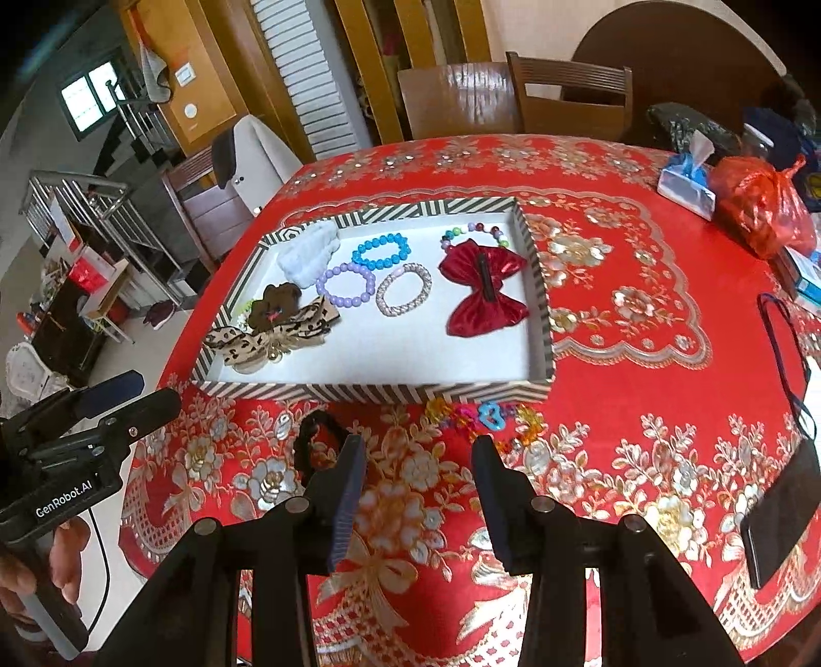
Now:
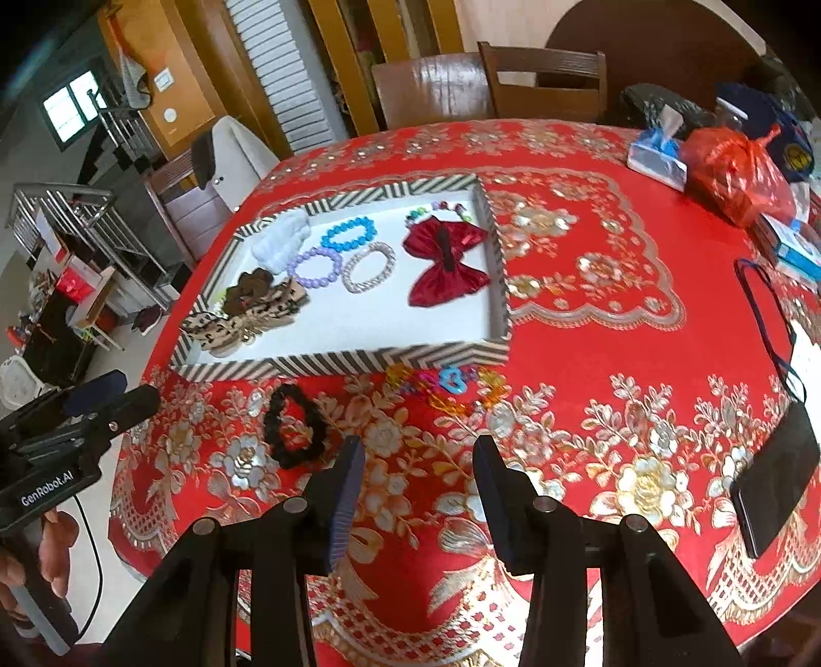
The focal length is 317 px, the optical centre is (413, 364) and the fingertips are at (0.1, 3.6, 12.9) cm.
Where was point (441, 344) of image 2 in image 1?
[485, 383]
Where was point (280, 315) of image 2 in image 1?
[310, 335]
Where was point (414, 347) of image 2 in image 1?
[459, 385]
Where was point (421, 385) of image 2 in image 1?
[460, 421]
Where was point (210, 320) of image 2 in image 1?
[235, 336]
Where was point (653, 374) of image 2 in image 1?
[680, 414]
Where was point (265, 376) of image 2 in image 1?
[294, 399]
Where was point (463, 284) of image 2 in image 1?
[503, 316]
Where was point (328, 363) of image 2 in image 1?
[364, 391]
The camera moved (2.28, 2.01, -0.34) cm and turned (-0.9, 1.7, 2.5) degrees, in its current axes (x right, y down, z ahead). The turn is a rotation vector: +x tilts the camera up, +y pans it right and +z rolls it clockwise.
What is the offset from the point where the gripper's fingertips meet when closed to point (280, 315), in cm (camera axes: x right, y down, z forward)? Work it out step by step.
Match in image 1: (310, 335)
Lens distortion: too large to triangulate
Depth by eye ≈ 28.3 cm
Right of the camera ≈ -12.8 cm
Down from the camera ≈ -4.7 cm
Offset = (right, down, depth) - fingertips = (-12.8, -4.7, 28.3) - (0.1, 3.6, 12.9) = (-12.9, -8.3, 15.4) cm
Would the fingertips close on that exact spot? no
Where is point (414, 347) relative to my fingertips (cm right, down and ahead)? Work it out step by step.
Match in image 1: (459, 385)
Lens distortion: small
Without the rotation = (459, 385) rotated by (0.9, -1.7, -2.5) degrees = (450, 378)
Parallax in x = 450 - 414 = 36 px
Pixels from centre = 450 - 413 = 37 px
Depth = (focal length · move right - pixels from centre · move ahead) / parallax = (317 · 2.28 - 37 · (-0.34)) / 36 = (722.76 - (-12.58)) / 36 = 735.34 / 36 = 20.4 cm
Right of the camera = (x - centre x) · depth / focal length = (414 - 413) · 20.4 / 317 = 0.1 cm
Down from the camera = (y - centre y) · depth / focal length = (347 - 364) · 20.4 / 317 = -1.1 cm
Offset = (right, down, depth) - fingertips = (0.1, -1.1, 20.4) - (0.1, 3.6, 12.9) = (0.0, -4.7, 7.5) cm
Would the fingertips close on that exact spot? no
